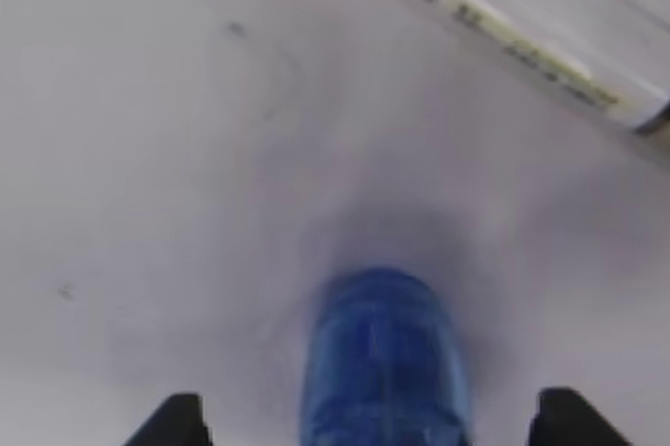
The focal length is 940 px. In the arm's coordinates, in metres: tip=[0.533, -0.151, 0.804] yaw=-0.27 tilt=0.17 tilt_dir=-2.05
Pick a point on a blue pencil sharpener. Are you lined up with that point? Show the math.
Blue pencil sharpener: pixel (383, 443)
Going straight down, the gripper lands at: (363, 419)
Error right in the image ~ 0.002 m
Error up in the image ~ 0.014 m (as if seen from straight overhead; perspective puts the point's pixel below the landing spot)
Image right, in the arm's axes = (cos(yaw), sin(yaw)) = (cos(-0.27), sin(-0.27)) = (0.964, -0.267)
Image up, in the arm's axes = (-sin(yaw), cos(yaw)) = (0.267, 0.964)
Move = error right * image right + error up * image up = 0.002 * (0.964, -0.267) + 0.014 * (0.267, 0.964) = (0.006, 0.013) m
Goal = tip + move = (0.533, -0.151) + (0.006, 0.013) = (0.539, -0.138) m
Distance to move = sqrt(0.006**2 + 0.013**2) = 0.014 m
Lined up (within 0.02 m)? 0.014 < 0.02, so yes
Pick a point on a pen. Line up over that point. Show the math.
Pen: pixel (602, 69)
Going straight down, the gripper lands at: (363, 419)
Error right in the image ~ 0.025 m
Error up in the image ~ 0.044 m
Image right, in the arm's axes = (cos(yaw), sin(yaw)) = (cos(-0.27), sin(-0.27)) = (0.964, -0.267)
Image up, in the arm's axes = (-sin(yaw), cos(yaw)) = (0.267, 0.964)
Move = error right * image right + error up * image up = 0.025 * (0.964, -0.267) + 0.044 * (0.267, 0.964) = (0.036, 0.036) m
Goal = tip + move = (0.533, -0.151) + (0.036, 0.036) = (0.569, -0.115) m
Distance to move = sqrt(0.036**2 + 0.036**2) = 0.051 m
Lined up already (within 0.02 m)? 0.051 >= 0.02, so no
